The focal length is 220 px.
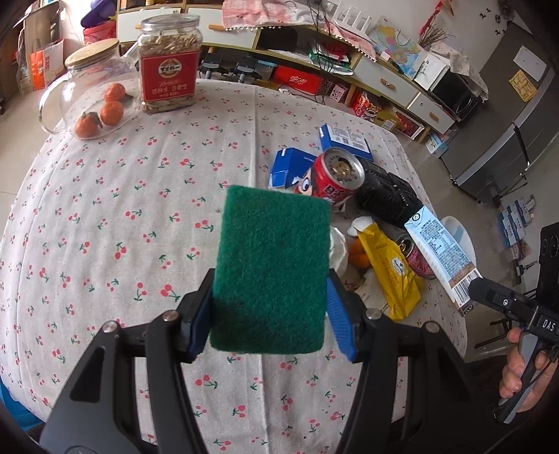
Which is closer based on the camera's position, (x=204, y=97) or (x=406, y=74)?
(x=204, y=97)

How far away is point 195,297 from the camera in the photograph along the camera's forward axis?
0.284 ft

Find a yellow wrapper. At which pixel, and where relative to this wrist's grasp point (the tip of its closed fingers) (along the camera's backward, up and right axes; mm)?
(391, 272), offset (-82, -26, 139)

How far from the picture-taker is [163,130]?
25.3 cm

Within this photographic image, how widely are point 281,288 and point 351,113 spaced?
1338 millimetres

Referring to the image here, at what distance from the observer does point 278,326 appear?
0.306 feet

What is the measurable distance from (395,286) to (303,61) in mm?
1119

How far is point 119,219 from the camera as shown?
0.602ft

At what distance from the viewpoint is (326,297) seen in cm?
10.1

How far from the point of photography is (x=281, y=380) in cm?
15.7

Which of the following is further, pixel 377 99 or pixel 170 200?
pixel 377 99

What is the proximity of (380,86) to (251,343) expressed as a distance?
1392 millimetres

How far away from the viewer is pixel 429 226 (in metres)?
0.174

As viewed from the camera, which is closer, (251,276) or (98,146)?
(251,276)

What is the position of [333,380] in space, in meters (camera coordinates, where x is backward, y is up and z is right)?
(-0.168, -0.166, 0.065)

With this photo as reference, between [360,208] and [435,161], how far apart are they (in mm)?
1673

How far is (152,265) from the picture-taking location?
176 millimetres

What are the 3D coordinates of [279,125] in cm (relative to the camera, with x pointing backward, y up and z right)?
(-32.9, 15.4, 1.5)

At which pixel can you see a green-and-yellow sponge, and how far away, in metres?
(273, 269), 0.100 metres
